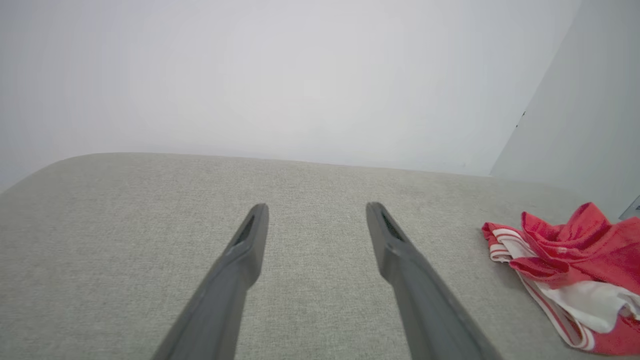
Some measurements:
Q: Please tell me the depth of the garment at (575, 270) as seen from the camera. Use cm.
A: 22.2cm.
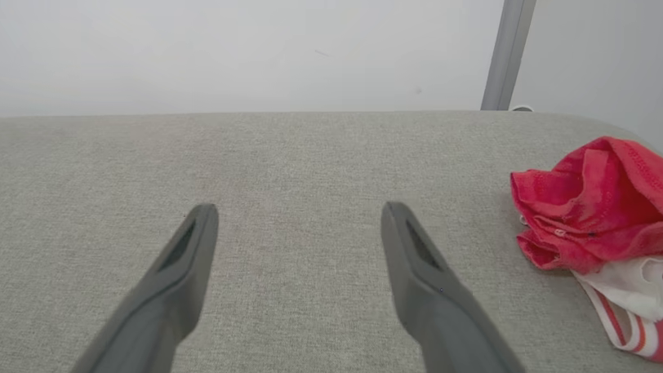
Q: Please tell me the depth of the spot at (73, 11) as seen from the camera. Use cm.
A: 54.2cm.
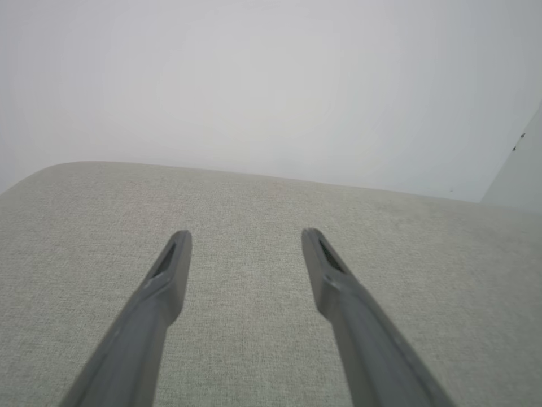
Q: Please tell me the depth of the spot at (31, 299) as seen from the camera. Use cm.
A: 22.1cm.
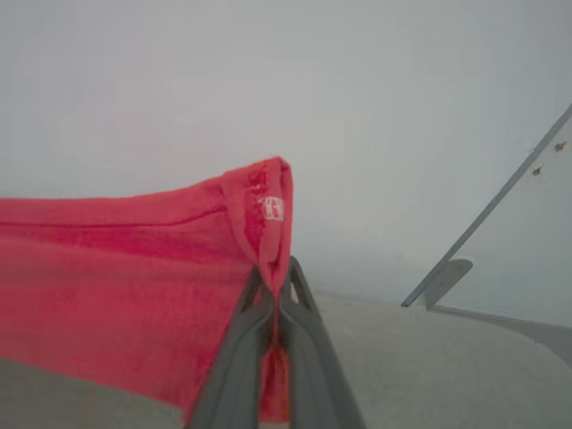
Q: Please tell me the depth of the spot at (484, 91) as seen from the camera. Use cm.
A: 30.0cm.
